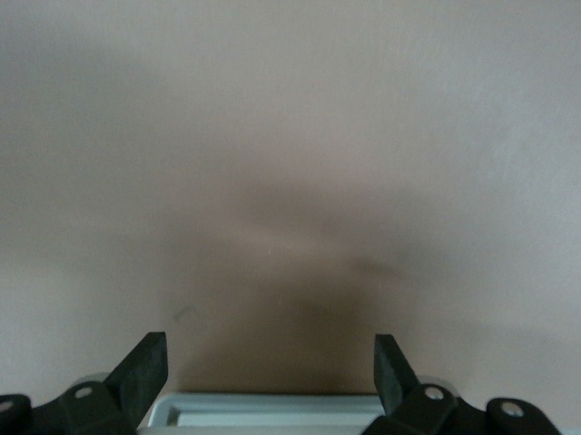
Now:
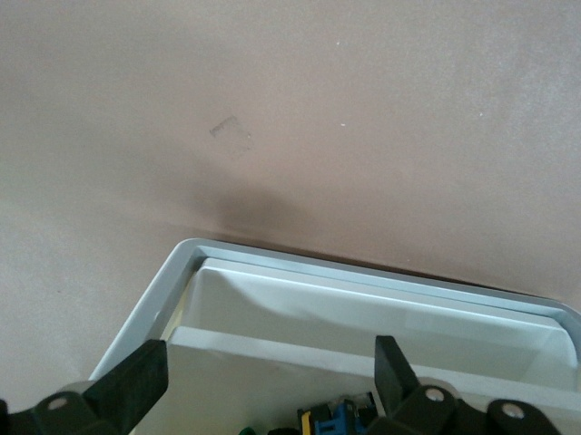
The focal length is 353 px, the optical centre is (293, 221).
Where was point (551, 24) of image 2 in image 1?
[413, 233]
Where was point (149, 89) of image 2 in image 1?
[119, 297]
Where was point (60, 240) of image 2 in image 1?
hidden
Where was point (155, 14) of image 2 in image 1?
[122, 248]
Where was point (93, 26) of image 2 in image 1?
[68, 259]
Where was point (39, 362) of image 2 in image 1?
out of view
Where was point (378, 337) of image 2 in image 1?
on the gripper
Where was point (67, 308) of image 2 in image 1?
out of view
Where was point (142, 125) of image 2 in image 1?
[114, 323]
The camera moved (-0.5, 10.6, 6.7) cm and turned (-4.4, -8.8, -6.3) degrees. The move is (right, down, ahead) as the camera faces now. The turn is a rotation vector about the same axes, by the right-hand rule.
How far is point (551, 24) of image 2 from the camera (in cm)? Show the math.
Same point in image 1: (413, 233)
Lens distortion: small
With the camera's turn undone = (413, 233) rotated by (4.4, 8.8, 6.3) degrees = (476, 223)
Disparity in y = 223 - 24 = 199 px
Pixels from centre = 223 - 221 = 2 px
Depth = (focal length · move down - pixels from centre · move ahead) / disparity = (353 · 10.6 - 2 · 6.7) / 199 = (3741.8 - 13.4) / 199 = 3728.4 / 199 = 18.7 cm
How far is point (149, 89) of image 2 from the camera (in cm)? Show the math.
Same point in image 1: (119, 297)
Lens distortion: small
With the camera's turn undone = (119, 297) rotated by (4.4, 8.8, 6.3) degrees = (178, 250)
Disparity in y = 250 - 89 = 161 px
Pixels from centre = 250 - 221 = 29 px
Depth = (focal length · move down - pixels from centre · move ahead) / disparity = (353 · 10.6 - 29 · 6.7) / 161 = (3741.8 - 194.3) / 161 = 3547.5 / 161 = 22.0 cm
